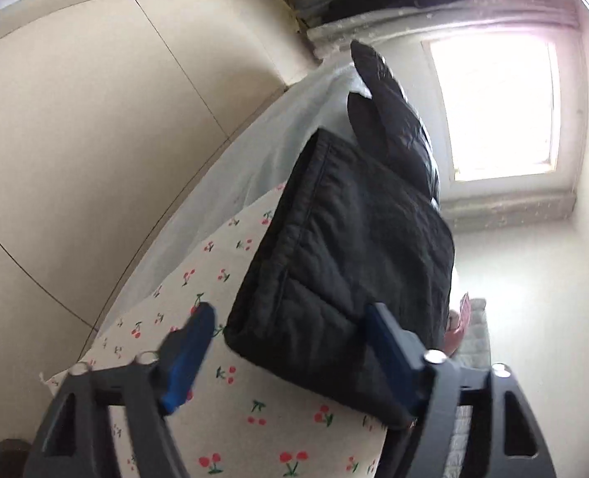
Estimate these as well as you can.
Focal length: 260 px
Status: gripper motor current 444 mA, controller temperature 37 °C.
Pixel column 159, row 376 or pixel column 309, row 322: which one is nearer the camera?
pixel column 159, row 376
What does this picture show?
A robot gripper is held over a dark folded piece of clothing or fabric lying on a white cloth with a red cherry pattern.
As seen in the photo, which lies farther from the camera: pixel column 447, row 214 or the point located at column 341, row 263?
pixel column 447, row 214
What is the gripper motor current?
444 mA
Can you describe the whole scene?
A dark piece of fabric lies on a pale cloth printed with small red cherries and green leaves, with two black gripper fingers in the foreground. Beige floor tiles are visible on the left. A bright window or opening lights the room from the upper right.
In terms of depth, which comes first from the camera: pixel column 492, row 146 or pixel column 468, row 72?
pixel column 468, row 72
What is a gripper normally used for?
It is used to grasp, hold and move objects.
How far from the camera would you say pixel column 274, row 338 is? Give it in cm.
9.3 centimeters
